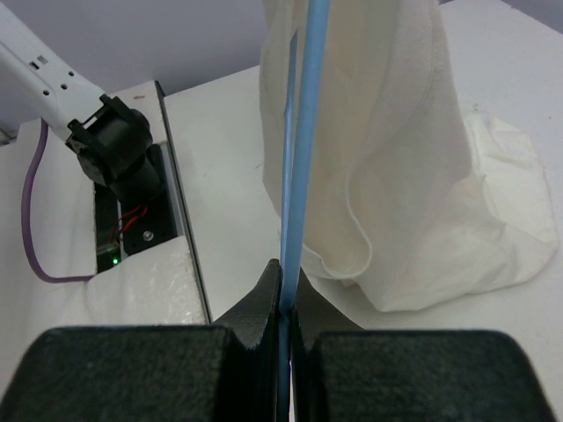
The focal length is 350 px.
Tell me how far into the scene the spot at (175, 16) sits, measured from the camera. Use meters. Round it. Maybe 0.61 meters.
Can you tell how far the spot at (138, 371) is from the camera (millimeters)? Roughly 32 millimeters from the viewpoint.
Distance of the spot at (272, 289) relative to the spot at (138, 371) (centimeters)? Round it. They're about 8 centimeters apart.
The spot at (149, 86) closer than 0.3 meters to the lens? No
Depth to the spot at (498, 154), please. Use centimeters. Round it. Roughly 47 centimeters.
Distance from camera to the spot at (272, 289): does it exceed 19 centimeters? No
